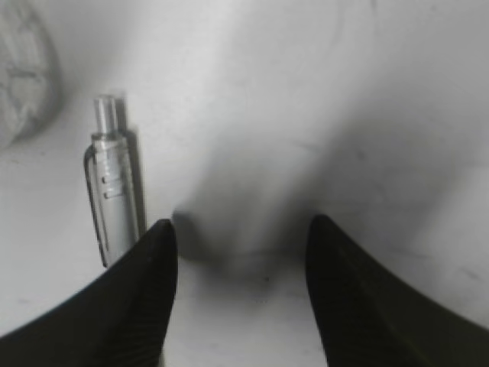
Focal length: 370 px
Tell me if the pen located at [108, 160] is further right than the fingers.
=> No.
